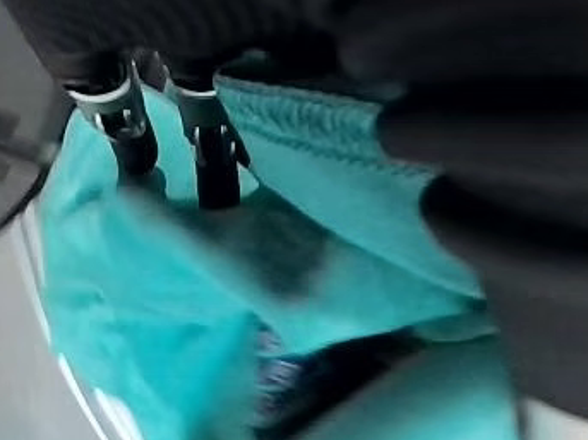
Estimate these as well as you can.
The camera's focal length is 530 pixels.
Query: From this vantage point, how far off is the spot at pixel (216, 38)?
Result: Roughly 3.5 inches
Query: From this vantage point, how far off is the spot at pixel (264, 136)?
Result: Roughly 4.3 inches
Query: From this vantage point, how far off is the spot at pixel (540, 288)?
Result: Roughly 2.8 inches
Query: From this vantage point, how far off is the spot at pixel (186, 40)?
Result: Roughly 3.6 inches
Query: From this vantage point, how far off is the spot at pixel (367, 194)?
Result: Roughly 4.0 inches
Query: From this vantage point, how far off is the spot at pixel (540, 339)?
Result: Roughly 3.0 inches
